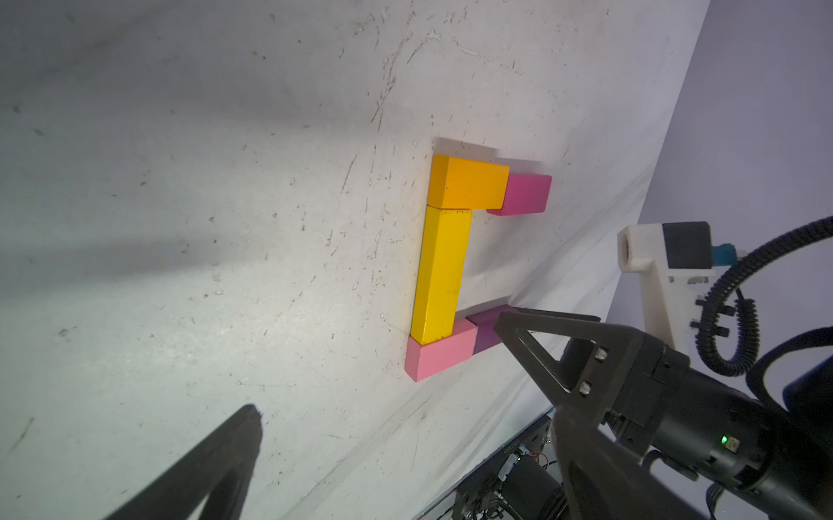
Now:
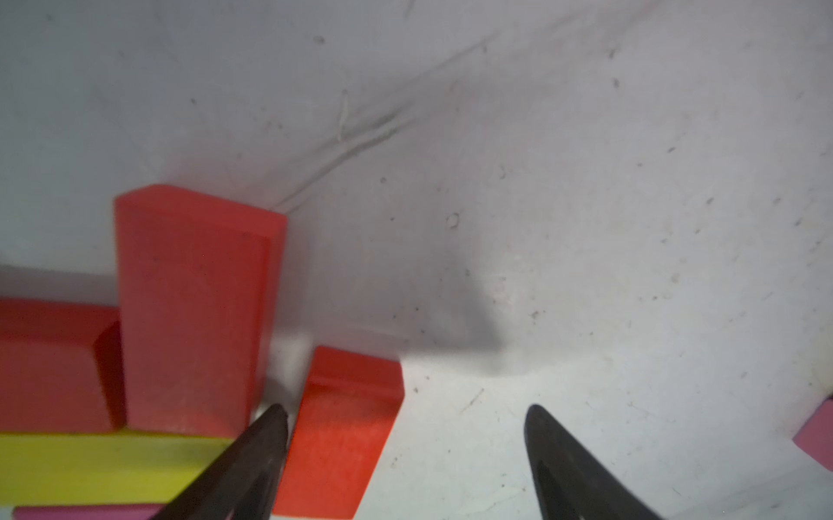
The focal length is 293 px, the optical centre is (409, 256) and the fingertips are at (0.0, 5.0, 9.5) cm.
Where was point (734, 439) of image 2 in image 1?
[358, 382]
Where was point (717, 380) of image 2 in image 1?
[313, 345]
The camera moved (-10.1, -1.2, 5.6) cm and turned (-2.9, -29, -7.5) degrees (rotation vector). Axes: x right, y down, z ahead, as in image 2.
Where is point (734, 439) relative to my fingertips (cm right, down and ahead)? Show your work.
Match in image 1: (358, 382)
Lens distortion: small
Without the rotation = (358, 382) rotated by (2.9, 29, 7.5) degrees = (494, 370)
Parallax in x = 494 - 734 = -240 px
Pixels from centre = 494 - 409 = 85 px
Depth = (focal length · move right - pixels from centre · move ahead) / parallax = (293 · (-10.1) - 85 · 5.6) / (-240) = (-2959.3 - 476) / (-240) = -3435.3 / (-240) = 14.3 cm
Right of the camera ≈ 15.9 cm
Down from the camera ≈ 8.4 cm
Offset = (right, down, depth) - fingertips = (15.9, 8.4, 14.3) - (0.0, 5.0, 9.5) = (15.9, 3.4, 4.8) cm
Would the fingertips close on that exact spot? no
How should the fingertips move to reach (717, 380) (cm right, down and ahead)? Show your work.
Match in image 1: (313, 345)
Lens distortion: small
Without the rotation = (313, 345) rotated by (2.9, 29, 7.5) degrees = (456, 323)
Parallax in x = 456 - 717 = -261 px
Pixels from centre = 456 - 409 = 47 px
Depth = (focal length · move right - pixels from centre · move ahead) / parallax = (293 · (-10.1) - 47 · 5.6) / (-261) = (-2959.3 - 263.2) / (-261) = -3222.5 / (-261) = 12.3 cm
Right of the camera ≈ 13.0 cm
Down from the camera ≈ 4.9 cm
Offset = (right, down, depth) - fingertips = (13.0, 4.9, 12.3) - (0.0, 5.0, 9.5) = (13.0, -0.1, 2.8) cm
Would the fingertips close on that exact spot? no
